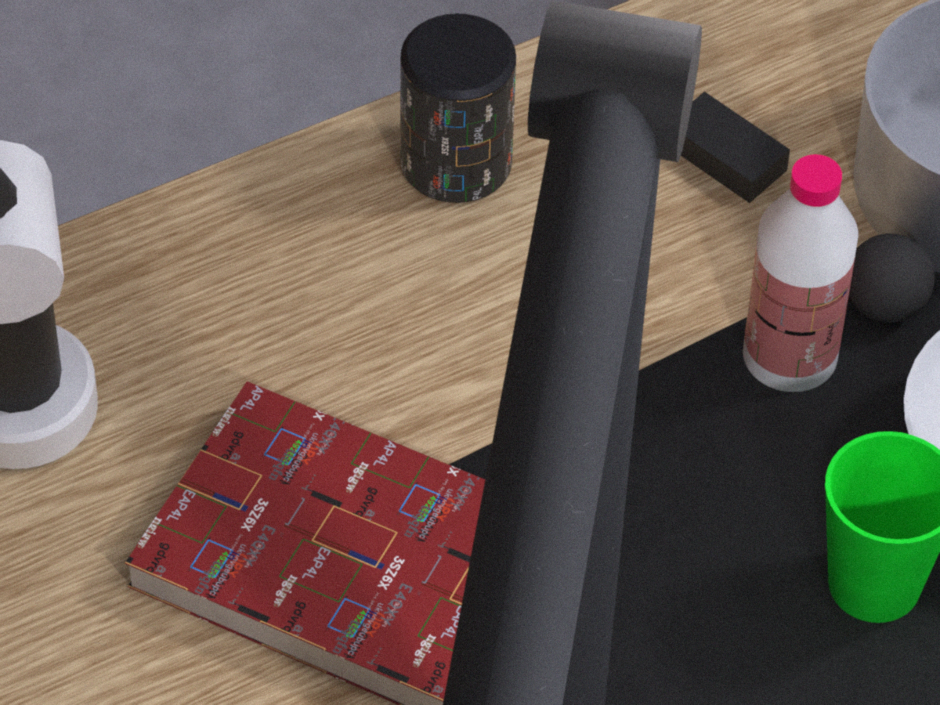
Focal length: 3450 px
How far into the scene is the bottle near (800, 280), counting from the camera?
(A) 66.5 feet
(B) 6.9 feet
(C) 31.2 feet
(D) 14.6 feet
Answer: (B) 6.9 feet
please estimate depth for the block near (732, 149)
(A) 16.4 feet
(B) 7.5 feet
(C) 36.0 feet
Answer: (B) 7.5 feet
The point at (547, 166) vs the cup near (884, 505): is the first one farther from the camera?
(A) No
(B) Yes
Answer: (A) No
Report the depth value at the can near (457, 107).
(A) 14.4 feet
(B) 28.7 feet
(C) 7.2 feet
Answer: (C) 7.2 feet
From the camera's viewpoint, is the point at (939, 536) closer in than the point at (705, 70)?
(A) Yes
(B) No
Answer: (A) Yes
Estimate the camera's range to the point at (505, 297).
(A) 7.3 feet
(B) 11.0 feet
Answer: (A) 7.3 feet
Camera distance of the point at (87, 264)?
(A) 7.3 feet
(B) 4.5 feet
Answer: (A) 7.3 feet
